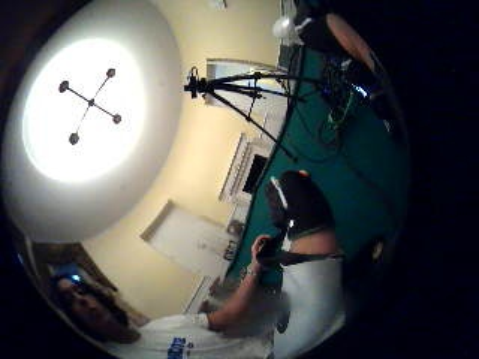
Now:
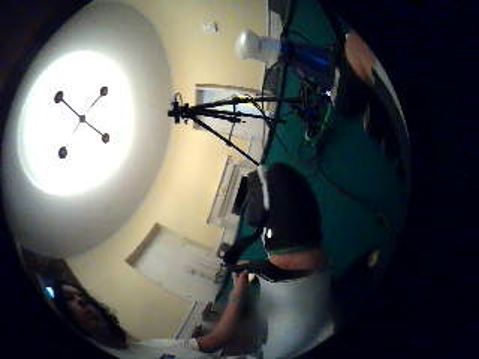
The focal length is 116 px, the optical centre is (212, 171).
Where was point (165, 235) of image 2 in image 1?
[178, 211]
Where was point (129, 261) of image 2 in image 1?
[143, 237]
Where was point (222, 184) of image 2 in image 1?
[234, 162]
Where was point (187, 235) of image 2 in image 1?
[199, 211]
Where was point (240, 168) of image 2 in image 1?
[253, 146]
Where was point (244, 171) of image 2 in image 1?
[258, 150]
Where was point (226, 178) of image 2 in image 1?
[239, 156]
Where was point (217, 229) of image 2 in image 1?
[229, 206]
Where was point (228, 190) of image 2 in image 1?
[240, 168]
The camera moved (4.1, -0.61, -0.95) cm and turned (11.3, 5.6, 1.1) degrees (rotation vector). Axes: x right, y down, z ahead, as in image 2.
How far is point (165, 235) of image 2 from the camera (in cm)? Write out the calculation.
Same point in image 1: (178, 211)
Lens distortion: too large to triangulate
Depth by eye ≈ 305.9 cm
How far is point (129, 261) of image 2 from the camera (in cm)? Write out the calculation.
Same point in image 1: (143, 237)
Lens distortion: too large to triangulate
Depth by eye ≈ 196.6 cm
